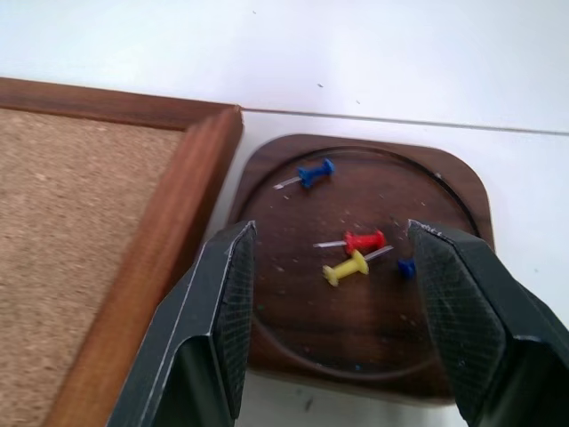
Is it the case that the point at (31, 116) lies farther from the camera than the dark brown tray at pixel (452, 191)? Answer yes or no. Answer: Yes
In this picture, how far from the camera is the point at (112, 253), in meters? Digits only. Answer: 0.124
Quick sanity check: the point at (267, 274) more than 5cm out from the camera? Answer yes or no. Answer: Yes
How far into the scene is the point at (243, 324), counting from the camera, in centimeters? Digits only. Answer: 7.7
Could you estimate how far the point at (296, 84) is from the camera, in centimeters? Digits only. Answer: 18.6
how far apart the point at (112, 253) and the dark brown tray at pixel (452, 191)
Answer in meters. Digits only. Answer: 0.129
